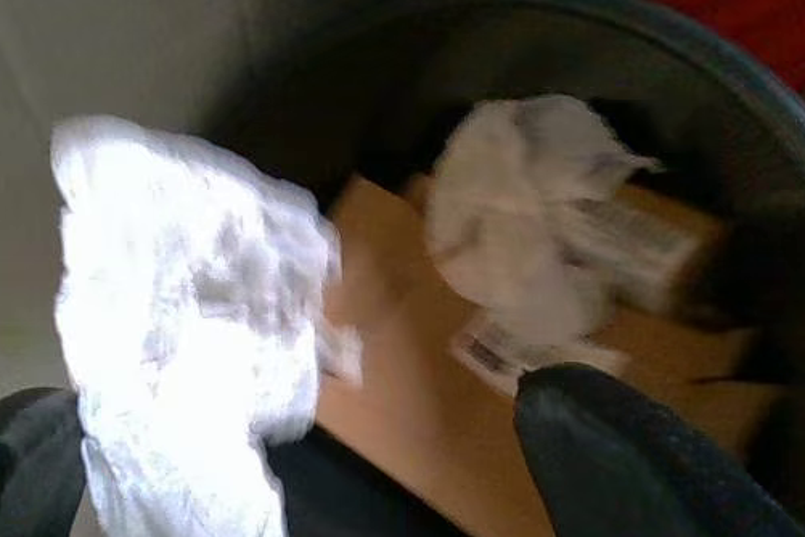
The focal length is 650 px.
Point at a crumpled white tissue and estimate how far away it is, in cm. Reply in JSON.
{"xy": [532, 240], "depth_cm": 28.0}
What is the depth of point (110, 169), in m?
0.110
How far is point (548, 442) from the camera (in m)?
0.093
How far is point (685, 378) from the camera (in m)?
0.280
